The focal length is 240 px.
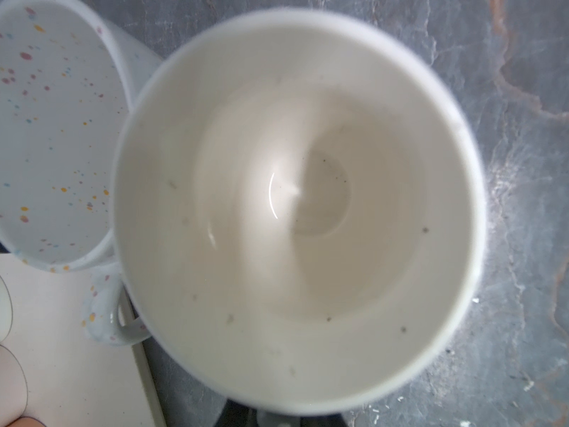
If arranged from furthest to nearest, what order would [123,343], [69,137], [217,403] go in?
[217,403] > [69,137] > [123,343]

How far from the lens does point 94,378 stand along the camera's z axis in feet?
0.712

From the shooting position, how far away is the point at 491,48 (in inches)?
4.88

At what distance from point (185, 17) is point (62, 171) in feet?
0.411

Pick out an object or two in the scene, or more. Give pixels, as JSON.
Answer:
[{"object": "cream mug", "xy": [297, 211]}]

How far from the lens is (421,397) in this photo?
0.475ft

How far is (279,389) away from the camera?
0.063m

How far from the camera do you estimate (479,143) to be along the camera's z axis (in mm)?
128

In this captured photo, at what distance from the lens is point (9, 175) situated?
10.3cm

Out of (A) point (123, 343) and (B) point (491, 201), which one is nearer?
(A) point (123, 343)

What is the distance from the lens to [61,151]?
0.121m

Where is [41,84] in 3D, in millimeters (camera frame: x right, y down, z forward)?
(-107, -53, 105)

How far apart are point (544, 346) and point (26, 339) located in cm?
42.3

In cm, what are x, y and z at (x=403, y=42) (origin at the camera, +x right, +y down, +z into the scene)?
(6.5, -8.8, 13.4)

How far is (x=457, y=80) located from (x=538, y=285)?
109 millimetres

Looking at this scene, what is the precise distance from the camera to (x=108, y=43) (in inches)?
2.79

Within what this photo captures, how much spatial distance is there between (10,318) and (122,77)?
1.060 feet

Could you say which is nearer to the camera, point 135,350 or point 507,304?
point 507,304
